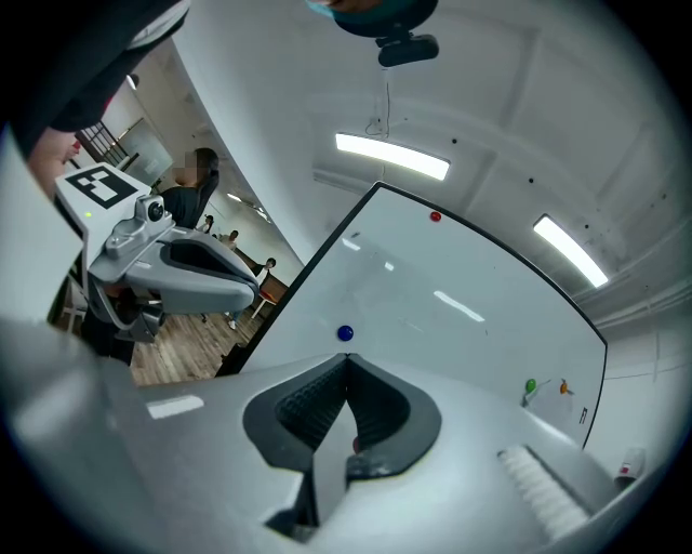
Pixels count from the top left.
Now determine: the blue magnet at (344,333) or the red magnet at (435,216), which is farther from the camera?
the red magnet
How far does the red magnet at (435,216) sit from the blue magnet at (344,333)?
~0.38 metres
Of the spot at (434,242) and the spot at (489,221), which is a longer way from the camera?
the spot at (489,221)
Verify: the spot at (285,202) has smaller depth from the camera than the spot at (473,381). Reply YES or NO.
NO
From where this photo was taken, how far away is the spot at (460,199)?
~2.08 metres
Distance from camera to the spot at (327,172): does it exceed 1 metre? Reply YES or NO.
YES
How far are the spot at (327,172) and the spot at (460,199) from each other?
~2.53 metres
